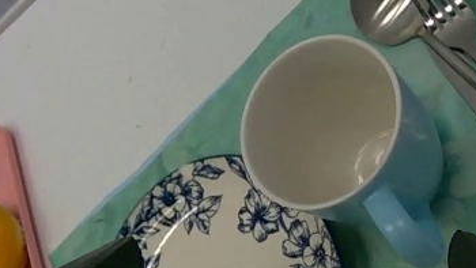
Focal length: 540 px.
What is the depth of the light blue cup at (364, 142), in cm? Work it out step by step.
Actual span ≈ 10.7 cm
Edges: (251, 90), (439, 177)
Span in the image = √((439 - 251)² + (177 - 90)²) = 207 px
Distance = focal length · actual span / span in the image = 540 · 10.7 / 207 = 27.9 cm
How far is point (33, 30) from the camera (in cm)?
59.0
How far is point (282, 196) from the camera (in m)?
0.240
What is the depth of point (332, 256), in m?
0.312
